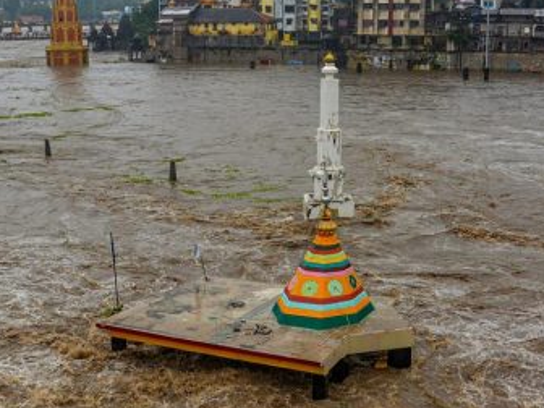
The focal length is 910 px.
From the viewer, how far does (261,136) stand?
146ft

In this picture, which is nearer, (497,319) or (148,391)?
(148,391)

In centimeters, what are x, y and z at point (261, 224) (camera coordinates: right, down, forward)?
(-30, 56, 2537)

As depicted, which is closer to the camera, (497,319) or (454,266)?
(497,319)

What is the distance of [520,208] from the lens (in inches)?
1104

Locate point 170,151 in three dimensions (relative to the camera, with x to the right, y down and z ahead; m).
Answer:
(-4.48, -2.33, 39.97)

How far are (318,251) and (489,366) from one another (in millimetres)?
3582

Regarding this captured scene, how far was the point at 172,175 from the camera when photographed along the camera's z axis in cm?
3201

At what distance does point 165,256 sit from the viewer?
22.0m

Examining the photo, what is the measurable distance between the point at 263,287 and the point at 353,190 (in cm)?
1430

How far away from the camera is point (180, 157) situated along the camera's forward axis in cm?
3793

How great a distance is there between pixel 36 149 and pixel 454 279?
24648 millimetres

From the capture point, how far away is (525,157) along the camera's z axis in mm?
37848

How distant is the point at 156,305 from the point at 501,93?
2233 inches

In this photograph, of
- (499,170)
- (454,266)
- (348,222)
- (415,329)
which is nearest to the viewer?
(415,329)

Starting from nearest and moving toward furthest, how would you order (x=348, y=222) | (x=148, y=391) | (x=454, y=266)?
(x=148, y=391) < (x=454, y=266) < (x=348, y=222)

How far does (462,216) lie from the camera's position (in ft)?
88.3

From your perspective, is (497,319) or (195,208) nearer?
(497,319)

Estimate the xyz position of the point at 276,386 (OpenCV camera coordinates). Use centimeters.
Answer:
(6, 279, 1404)

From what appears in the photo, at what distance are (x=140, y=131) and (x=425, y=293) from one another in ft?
98.4

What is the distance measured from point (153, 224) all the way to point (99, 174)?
9046 millimetres

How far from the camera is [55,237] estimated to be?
78.2ft

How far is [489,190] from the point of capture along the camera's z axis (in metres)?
30.9
